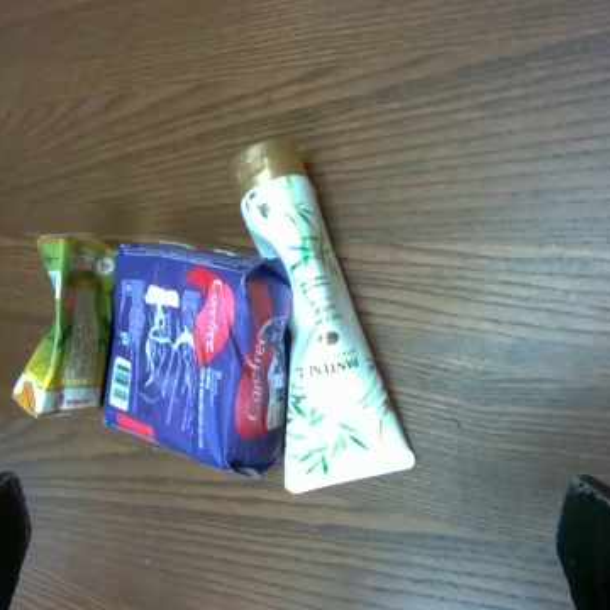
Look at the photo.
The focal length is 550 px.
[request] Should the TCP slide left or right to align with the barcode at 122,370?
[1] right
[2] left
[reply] [2]
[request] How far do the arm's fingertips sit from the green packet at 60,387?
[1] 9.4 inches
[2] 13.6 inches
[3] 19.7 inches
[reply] [2]
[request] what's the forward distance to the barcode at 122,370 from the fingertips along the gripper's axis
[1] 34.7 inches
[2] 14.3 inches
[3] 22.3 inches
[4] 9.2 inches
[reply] [4]
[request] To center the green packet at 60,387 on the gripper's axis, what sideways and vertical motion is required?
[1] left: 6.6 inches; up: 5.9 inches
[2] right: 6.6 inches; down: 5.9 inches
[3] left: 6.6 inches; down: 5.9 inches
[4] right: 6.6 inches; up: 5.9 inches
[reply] [3]
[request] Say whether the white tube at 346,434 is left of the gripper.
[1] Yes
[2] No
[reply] [2]
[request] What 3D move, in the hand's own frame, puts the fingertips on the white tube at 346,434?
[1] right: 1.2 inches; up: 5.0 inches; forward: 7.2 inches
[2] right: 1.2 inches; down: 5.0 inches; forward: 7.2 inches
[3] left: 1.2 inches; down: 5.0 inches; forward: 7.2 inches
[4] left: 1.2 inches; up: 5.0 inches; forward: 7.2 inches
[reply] [2]
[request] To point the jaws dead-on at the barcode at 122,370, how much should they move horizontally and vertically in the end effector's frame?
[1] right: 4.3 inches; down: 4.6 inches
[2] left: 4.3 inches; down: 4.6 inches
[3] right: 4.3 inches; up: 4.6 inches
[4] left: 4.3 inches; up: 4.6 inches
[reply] [2]
